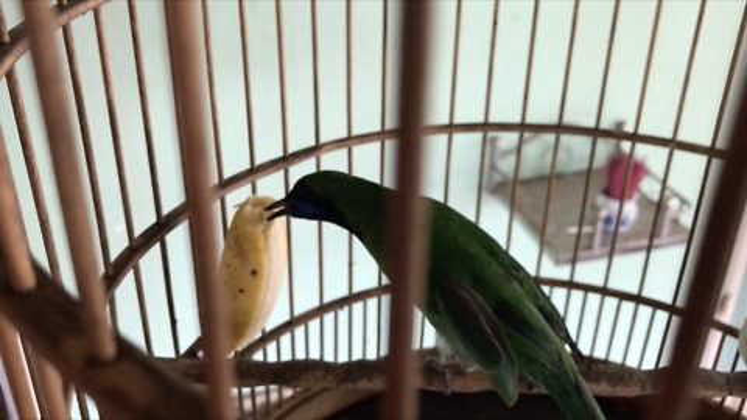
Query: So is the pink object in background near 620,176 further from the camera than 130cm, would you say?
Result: Yes
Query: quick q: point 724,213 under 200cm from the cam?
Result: Yes
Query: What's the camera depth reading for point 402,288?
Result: ~84cm
